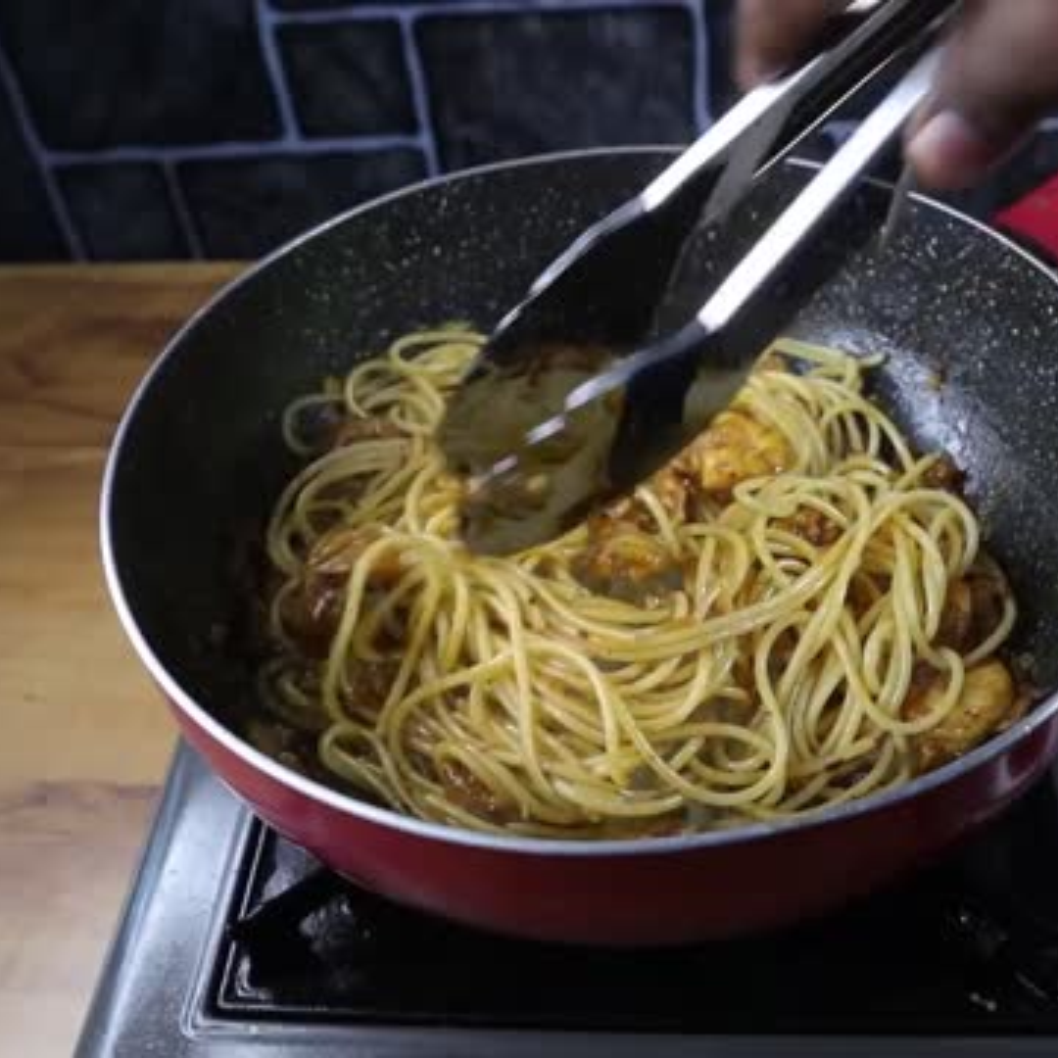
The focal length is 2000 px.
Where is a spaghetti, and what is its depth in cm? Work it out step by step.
Location: (630, 615)
Opposite edges: (265, 615), (1012, 615)
Size in pixels = 1012 - 265 = 747 px
Actual size ≈ 23.0 cm
Distance from the camera = focal length * actual size / size in pixels = 2000 * 23.0 / 747 = 61.6 cm
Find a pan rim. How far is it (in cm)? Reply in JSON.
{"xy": [674, 841], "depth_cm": 46.1}
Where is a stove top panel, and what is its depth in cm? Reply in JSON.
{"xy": [756, 983], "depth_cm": 53.2}
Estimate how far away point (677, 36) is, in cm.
76.9
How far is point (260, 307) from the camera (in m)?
0.641
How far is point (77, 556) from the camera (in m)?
0.701
